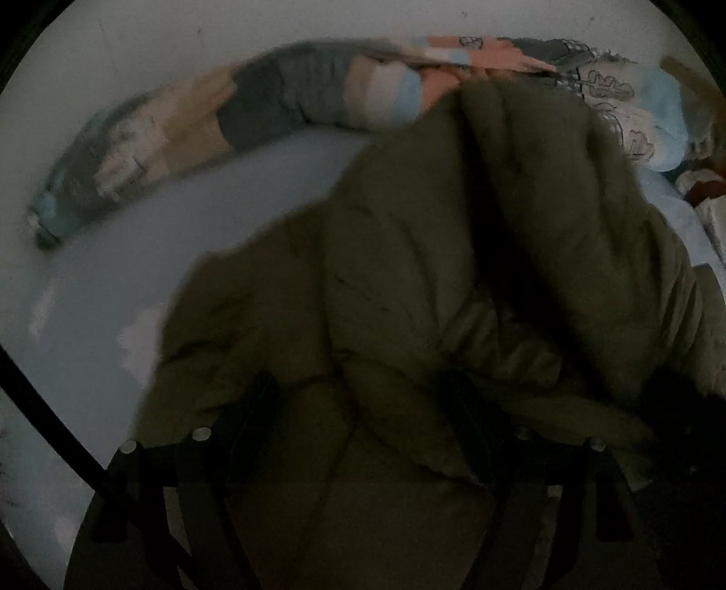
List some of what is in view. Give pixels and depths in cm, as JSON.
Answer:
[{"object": "pale blue bed sheet", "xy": [136, 254], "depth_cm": 26.2}, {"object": "rolled patchwork quilt", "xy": [272, 95], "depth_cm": 28.2}]

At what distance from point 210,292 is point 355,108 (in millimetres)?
290

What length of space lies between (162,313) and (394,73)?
0.37 metres

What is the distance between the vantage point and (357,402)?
0.349 feet

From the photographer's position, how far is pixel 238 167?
1.073 feet

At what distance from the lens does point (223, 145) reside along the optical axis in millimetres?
314

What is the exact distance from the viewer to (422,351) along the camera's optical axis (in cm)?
10.7

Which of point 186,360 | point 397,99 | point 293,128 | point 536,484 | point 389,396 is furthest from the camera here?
point 293,128

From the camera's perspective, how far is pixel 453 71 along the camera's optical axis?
266 millimetres

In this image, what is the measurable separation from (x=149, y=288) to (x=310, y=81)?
31.3 centimetres

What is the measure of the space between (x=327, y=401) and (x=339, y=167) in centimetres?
27.1

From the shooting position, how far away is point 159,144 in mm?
288

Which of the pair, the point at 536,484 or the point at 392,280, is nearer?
the point at 536,484

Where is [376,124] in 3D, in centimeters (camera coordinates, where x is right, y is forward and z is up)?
(1.9, 30.2, 22.8)

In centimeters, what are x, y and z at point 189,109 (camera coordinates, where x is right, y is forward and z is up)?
(-25.1, 27.4, 28.2)

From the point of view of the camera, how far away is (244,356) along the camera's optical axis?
4.91 inches

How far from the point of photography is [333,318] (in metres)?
0.12

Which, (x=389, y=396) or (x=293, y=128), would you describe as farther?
(x=293, y=128)
